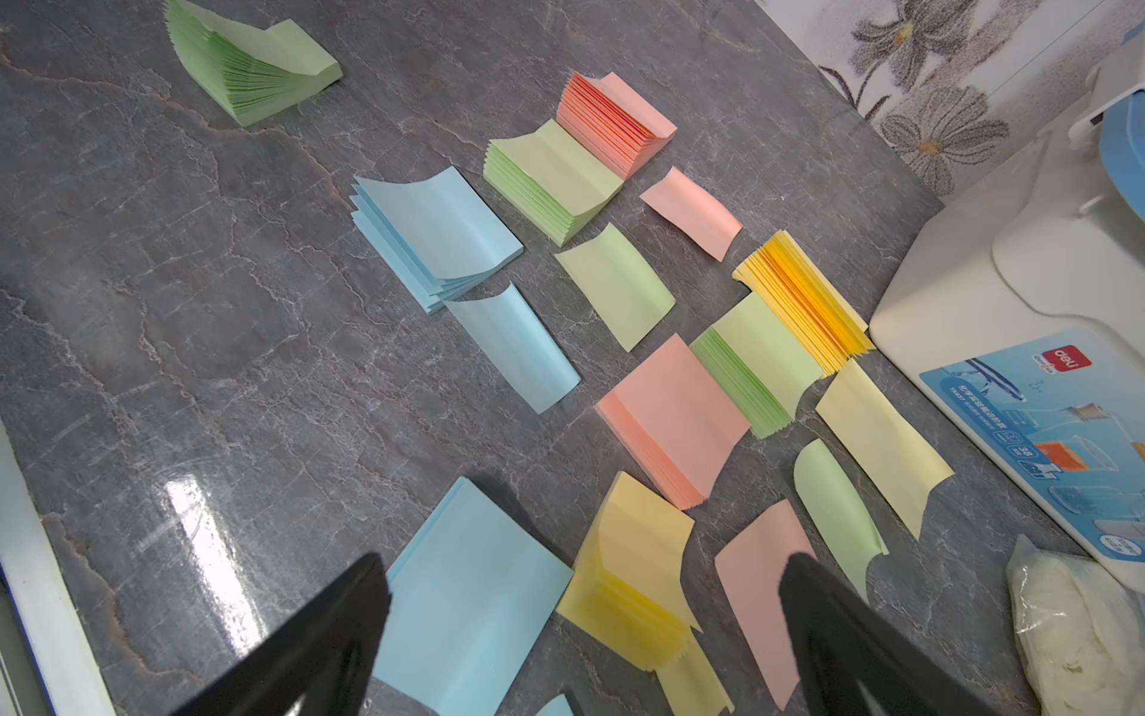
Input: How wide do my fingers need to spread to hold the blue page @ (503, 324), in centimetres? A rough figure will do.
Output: 4 cm.
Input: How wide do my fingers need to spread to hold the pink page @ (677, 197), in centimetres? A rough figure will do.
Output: 4 cm.
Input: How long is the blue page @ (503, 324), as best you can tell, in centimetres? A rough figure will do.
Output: 8 cm.
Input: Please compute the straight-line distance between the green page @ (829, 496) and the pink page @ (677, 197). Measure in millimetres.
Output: 242 mm.
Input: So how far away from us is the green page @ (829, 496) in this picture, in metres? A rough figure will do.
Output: 0.28 m.
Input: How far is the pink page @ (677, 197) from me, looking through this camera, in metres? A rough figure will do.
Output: 0.35 m.
